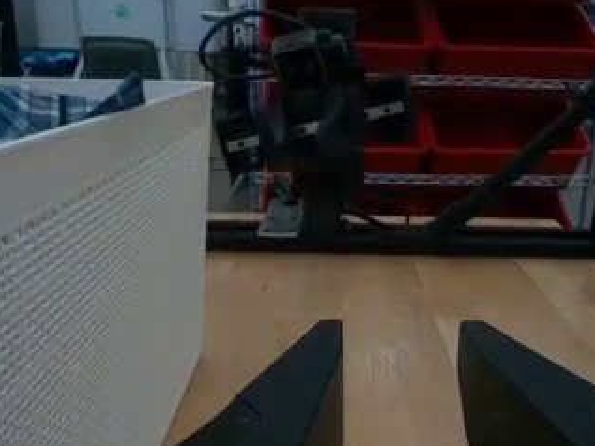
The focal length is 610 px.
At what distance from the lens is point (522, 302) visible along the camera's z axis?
0.605 m

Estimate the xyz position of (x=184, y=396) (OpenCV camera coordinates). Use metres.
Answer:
(-0.081, 0.127, 0.448)

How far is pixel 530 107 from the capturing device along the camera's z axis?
100.7cm

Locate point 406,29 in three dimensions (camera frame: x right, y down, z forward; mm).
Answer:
(174, -307, 962)

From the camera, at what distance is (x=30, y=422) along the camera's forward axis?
0.208 metres

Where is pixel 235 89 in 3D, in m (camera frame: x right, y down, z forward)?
(-0.060, -0.133, 0.618)

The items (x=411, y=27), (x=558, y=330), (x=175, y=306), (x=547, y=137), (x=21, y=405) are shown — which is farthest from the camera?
(x=411, y=27)

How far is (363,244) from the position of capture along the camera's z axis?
2.471 feet

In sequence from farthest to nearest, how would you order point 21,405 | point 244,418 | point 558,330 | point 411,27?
point 411,27, point 558,330, point 21,405, point 244,418

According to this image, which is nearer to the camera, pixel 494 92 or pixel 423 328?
pixel 423 328

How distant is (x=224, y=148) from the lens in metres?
0.624

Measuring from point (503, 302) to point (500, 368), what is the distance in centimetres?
55.8

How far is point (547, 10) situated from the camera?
935 mm

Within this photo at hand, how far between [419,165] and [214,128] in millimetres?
448

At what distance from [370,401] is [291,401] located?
1.256ft

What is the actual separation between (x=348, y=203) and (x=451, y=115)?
349 millimetres

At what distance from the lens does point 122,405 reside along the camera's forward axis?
304 mm

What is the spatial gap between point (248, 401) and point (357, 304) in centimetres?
53.8

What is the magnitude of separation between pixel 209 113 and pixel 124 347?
0.179 meters

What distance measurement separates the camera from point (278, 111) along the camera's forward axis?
60.5 cm

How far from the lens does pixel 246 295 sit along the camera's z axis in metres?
0.626

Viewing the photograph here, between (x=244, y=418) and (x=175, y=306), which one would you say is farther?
(x=175, y=306)

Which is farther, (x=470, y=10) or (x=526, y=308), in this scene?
(x=470, y=10)
